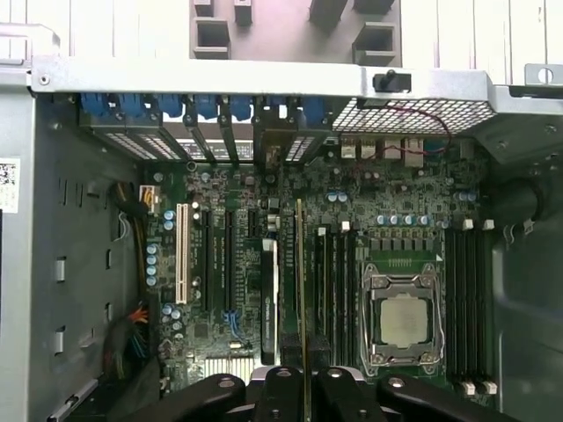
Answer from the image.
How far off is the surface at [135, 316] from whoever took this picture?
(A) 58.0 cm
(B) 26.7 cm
(B)
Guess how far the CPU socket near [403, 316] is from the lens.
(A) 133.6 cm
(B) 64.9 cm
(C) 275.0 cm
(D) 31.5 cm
(D)
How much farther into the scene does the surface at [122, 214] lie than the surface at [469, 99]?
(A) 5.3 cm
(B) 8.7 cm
(B)
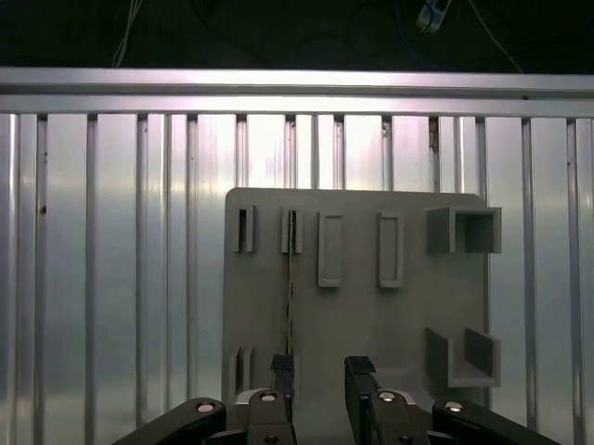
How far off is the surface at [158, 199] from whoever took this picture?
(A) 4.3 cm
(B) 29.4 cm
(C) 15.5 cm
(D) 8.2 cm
(B)
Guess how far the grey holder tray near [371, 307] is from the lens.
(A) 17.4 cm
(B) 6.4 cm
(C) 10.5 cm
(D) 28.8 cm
(D)
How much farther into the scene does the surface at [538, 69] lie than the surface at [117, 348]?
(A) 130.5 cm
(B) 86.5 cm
(B)
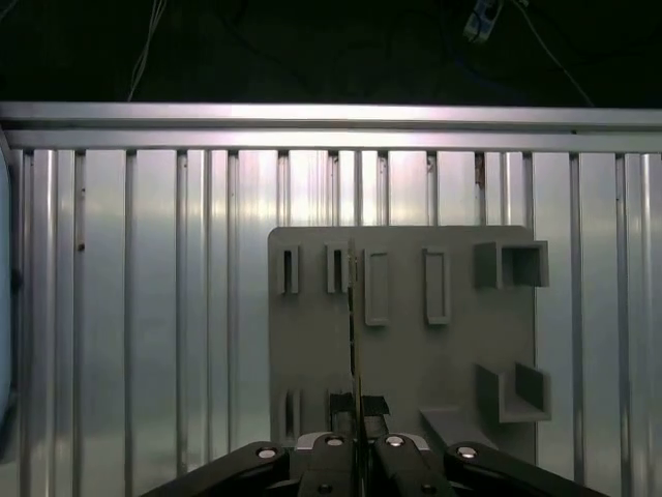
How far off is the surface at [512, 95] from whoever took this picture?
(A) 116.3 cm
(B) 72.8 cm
(A)
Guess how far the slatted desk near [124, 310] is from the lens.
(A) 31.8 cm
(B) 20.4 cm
(A)
